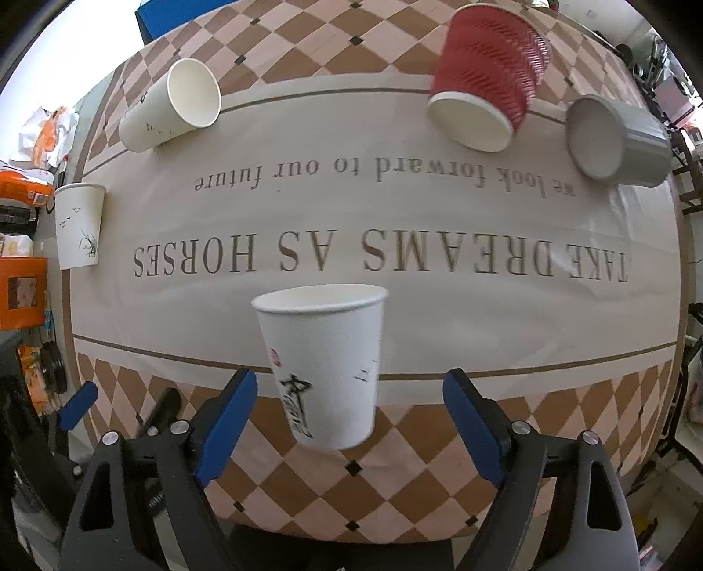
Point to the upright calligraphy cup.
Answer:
(323,364)

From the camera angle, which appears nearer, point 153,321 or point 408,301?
point 408,301

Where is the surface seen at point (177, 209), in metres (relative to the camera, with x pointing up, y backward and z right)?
(0.078, -0.193, -0.151)

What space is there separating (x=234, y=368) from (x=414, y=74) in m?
0.287

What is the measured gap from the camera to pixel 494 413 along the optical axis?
0.076m

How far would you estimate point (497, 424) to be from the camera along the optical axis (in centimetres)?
7.0

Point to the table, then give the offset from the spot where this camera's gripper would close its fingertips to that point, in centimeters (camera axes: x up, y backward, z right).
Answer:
(439, 307), offset (3.0, -4.8, 6.0)

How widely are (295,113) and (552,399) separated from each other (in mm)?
320

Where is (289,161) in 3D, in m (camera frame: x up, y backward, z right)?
(0.102, -0.182, -0.045)

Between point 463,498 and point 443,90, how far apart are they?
1.052 ft

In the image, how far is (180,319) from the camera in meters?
0.197

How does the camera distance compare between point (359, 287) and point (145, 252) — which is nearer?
point (359, 287)

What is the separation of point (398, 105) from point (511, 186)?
0.108 metres

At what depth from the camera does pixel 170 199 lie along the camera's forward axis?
19.4 cm

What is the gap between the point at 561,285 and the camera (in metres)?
0.167

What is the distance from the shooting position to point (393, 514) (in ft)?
0.620

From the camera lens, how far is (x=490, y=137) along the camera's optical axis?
139mm

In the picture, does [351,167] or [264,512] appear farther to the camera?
[264,512]

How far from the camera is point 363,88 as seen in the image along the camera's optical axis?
173 millimetres
